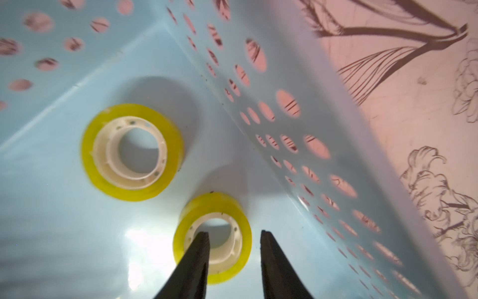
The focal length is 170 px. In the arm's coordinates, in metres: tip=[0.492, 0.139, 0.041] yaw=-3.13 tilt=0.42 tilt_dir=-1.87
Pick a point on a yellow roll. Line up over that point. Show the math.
Yellow roll: pixel (121, 117)
Going straight down, the gripper lands at: (234, 237)
Gap right in the picture ≈ -0.059 m
Gap up in the picture ≈ 0.065 m
Picture right, in the arm's axes = (cos(yaw), sin(yaw)) = (cos(-3.13), sin(-3.13)) = (-1.000, -0.012)
Picture up, in the arm's axes = (-sin(yaw), cos(yaw)) = (0.012, -1.000)
Move = gap right × picture right + gap up × picture up = -0.059 × (-1.000, -0.012) + 0.065 × (0.012, -1.000) = (0.060, -0.064) m
New position = tip + move = (0.492, 0.139) + (0.060, -0.064) = (0.552, 0.075) m
Distance to move = √(0.060² + (-0.064)²) = 0.088 m
Already lined up (within 0.02 m)? 0.088 ≥ 0.02, so no
